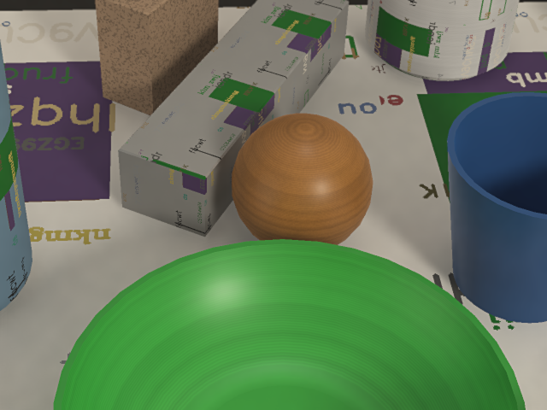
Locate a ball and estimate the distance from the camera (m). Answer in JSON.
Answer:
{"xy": [302, 180], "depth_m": 0.501}

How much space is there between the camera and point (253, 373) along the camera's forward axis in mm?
485

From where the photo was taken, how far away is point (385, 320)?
0.486 metres

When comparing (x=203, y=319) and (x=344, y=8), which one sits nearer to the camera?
(x=203, y=319)

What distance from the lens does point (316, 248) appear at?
0.492 m

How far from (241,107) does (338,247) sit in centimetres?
11.1

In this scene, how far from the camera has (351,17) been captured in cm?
70.4

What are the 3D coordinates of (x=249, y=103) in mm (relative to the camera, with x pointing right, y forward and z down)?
(-12, 571, -51)

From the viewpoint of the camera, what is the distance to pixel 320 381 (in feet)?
1.586

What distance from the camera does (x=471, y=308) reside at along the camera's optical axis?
0.524 m

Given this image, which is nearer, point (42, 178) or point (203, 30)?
point (42, 178)

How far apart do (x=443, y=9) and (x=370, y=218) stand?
0.434 feet

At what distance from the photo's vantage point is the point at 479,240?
19.30 inches

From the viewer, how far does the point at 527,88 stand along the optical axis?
65.5cm

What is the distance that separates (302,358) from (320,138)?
0.323 ft

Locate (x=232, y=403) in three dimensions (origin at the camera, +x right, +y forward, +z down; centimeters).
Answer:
(-1.7, 47.3, 8.3)

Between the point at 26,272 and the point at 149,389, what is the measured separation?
92 mm

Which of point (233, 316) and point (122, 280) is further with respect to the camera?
point (122, 280)
